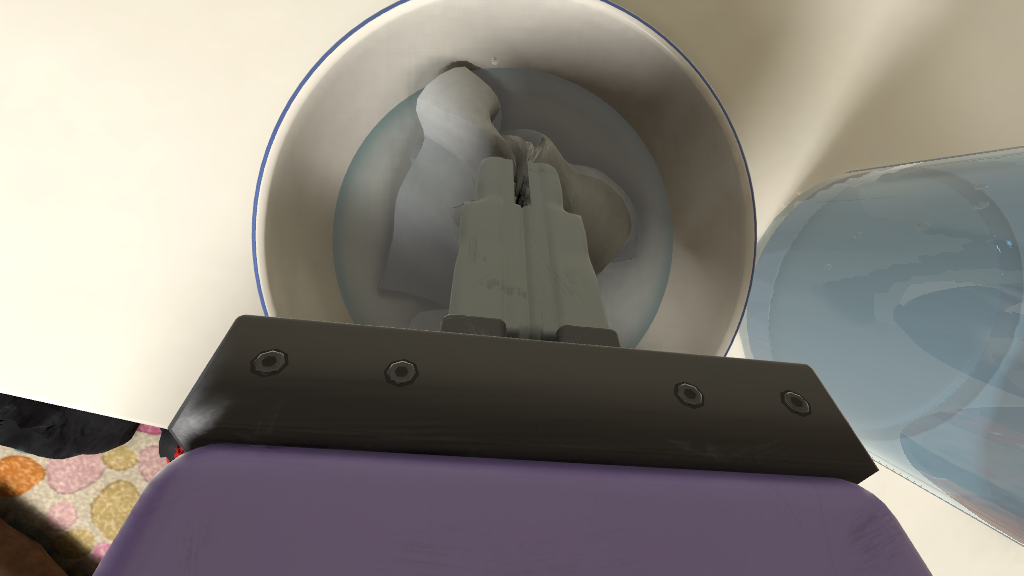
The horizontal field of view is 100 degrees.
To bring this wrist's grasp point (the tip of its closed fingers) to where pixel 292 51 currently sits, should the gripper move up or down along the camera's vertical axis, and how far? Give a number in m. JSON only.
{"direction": "up", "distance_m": 0.064}

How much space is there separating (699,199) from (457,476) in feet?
0.436

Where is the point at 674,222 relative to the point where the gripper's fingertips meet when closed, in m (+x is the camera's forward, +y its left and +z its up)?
(0.011, -0.060, -0.007)

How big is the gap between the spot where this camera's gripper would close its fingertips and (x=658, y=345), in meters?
0.076

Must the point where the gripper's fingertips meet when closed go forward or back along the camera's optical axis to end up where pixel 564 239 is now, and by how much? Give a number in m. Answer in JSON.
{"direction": "back", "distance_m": 0.041}

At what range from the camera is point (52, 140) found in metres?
0.172

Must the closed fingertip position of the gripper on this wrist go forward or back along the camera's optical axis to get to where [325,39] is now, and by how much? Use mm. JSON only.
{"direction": "forward", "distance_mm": 27}

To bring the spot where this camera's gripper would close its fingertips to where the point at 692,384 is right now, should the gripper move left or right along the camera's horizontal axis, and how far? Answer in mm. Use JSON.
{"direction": "right", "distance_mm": 28}

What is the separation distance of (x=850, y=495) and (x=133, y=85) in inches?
9.85

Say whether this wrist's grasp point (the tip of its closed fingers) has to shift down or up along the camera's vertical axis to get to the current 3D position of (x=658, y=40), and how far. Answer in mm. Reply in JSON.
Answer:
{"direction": "up", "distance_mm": 39}

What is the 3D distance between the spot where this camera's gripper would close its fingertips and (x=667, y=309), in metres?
0.071

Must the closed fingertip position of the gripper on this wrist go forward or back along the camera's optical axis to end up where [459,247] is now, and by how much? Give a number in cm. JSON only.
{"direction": "back", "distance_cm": 4.4}

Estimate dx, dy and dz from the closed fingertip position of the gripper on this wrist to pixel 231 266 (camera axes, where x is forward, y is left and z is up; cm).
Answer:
(3.5, 12.0, -2.2)

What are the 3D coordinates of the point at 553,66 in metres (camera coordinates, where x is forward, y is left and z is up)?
(0.148, -0.014, 0.075)

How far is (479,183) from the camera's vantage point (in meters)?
0.128

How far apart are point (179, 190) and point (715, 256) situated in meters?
0.210

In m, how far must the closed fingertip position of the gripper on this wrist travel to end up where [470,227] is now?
0.047

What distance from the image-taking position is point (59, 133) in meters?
0.172

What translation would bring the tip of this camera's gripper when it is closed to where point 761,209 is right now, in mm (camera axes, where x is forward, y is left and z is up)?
(55, -117, 6)

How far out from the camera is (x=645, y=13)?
0.188 meters
